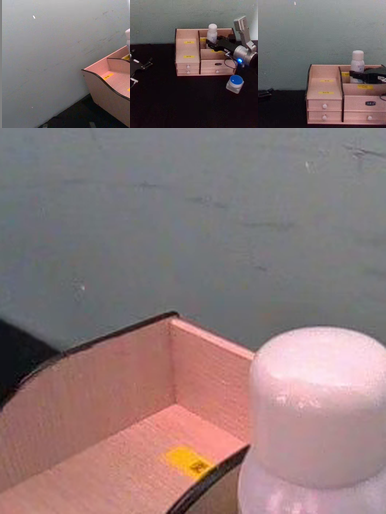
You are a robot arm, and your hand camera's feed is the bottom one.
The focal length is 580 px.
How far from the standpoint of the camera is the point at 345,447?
10.9cm

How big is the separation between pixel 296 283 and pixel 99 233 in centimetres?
19.7

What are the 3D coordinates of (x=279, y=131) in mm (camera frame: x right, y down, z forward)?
(48, -104, 318)

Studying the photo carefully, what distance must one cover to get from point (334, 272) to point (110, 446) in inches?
6.11

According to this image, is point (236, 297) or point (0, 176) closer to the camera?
point (236, 297)

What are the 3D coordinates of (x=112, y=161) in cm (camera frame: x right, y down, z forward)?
(-5.5, -11.4, 43.4)

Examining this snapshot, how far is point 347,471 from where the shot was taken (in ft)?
0.37

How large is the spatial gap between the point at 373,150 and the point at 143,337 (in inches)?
5.93

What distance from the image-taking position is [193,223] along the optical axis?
39.5 cm

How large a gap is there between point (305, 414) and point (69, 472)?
207 millimetres

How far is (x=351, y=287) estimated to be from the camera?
31.7 cm

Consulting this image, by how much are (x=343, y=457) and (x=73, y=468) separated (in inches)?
8.20

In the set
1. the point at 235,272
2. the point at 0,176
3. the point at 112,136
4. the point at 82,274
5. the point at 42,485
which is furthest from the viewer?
the point at 0,176

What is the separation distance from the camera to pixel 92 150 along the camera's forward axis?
449 millimetres

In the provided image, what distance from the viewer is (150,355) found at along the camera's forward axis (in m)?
0.32

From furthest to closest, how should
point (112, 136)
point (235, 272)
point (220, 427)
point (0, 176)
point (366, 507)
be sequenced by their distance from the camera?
point (0, 176), point (112, 136), point (235, 272), point (220, 427), point (366, 507)

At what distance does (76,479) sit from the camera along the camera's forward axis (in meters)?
0.28

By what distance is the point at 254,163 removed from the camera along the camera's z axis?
338 millimetres

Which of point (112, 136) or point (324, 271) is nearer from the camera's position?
point (324, 271)

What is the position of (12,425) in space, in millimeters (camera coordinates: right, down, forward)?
(-81, 48, 275)

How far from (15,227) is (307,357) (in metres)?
0.51

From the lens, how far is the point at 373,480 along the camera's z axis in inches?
4.59

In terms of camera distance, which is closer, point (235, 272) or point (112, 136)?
point (235, 272)
